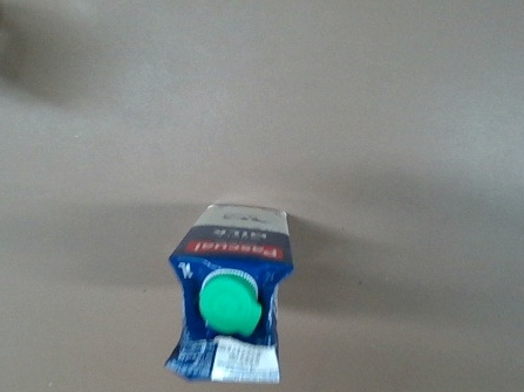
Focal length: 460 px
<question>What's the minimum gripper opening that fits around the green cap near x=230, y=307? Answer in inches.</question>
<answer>About 1.3in.</answer>
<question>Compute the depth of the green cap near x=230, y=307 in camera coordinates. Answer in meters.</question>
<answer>The green cap near x=230, y=307 sits about 0.242m away.</answer>
